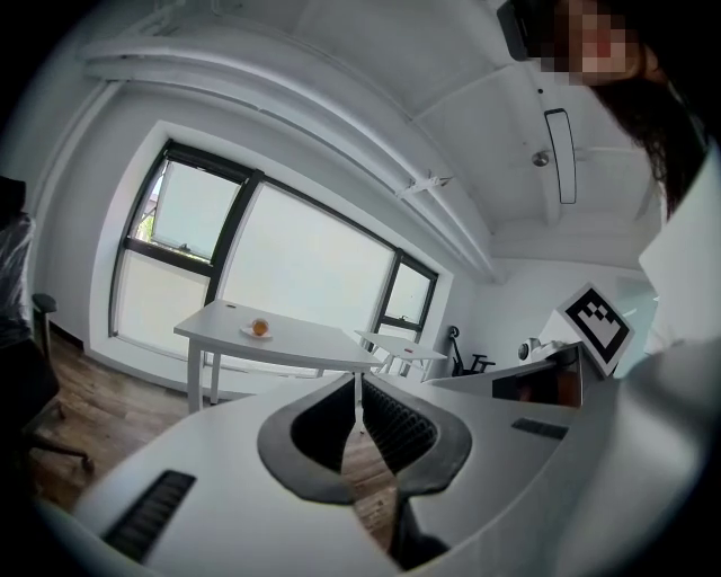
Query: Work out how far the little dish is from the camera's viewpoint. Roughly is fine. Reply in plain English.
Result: Looks like 0.6 metres.
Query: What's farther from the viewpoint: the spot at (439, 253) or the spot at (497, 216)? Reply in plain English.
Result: The spot at (497, 216), by depth.
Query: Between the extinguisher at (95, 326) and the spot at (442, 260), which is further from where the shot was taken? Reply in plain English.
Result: I don't see the extinguisher anywhere in the frame.
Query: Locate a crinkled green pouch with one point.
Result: I don't see a crinkled green pouch.
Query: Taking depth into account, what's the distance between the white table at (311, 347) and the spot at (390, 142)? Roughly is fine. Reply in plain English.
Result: Around 1.2 metres.
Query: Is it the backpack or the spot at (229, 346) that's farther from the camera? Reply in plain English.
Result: This photo doesn't show any backpack.
